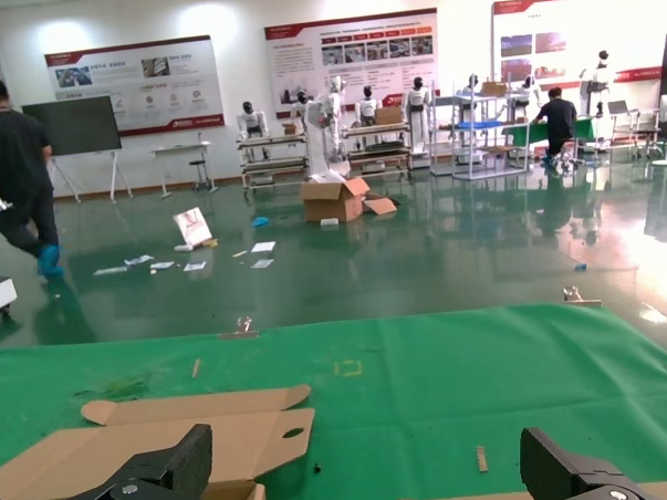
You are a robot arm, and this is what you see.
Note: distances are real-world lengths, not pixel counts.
- Tell me how far it is between the spot at pixel (221, 7) and the spot at pixel (320, 226).
- I get 13 ft.
- The spot at pixel (595, 92) is how far from the camera?
- Roughly 19 ft from the viewpoint.
- What distance is the spot at pixel (221, 7) from the camera at?
- Somewhere near 20 ft.
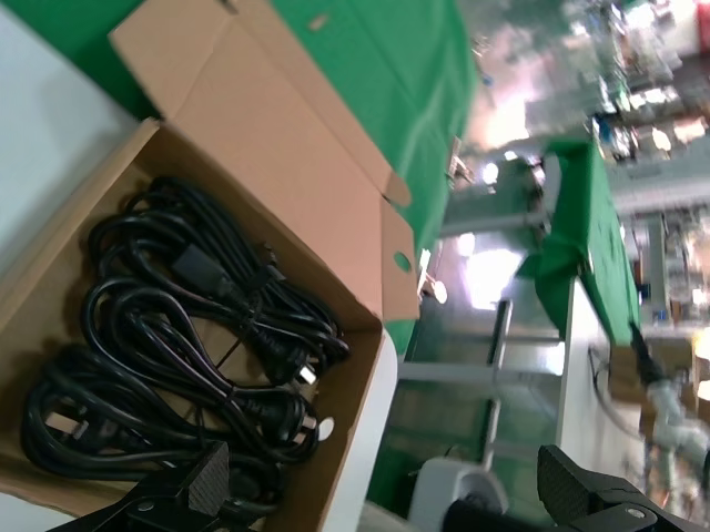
- Tell me how far it is between the spot at pixel (474, 245) and the spot at pixel (366, 141).
- I get 7 ft.
- The spot at pixel (403, 125) is how far from the camera?
- Roughly 2 ft from the viewpoint.
- What distance is the spot at pixel (653, 220) from the camera at?
- Somewhere near 15 ft.
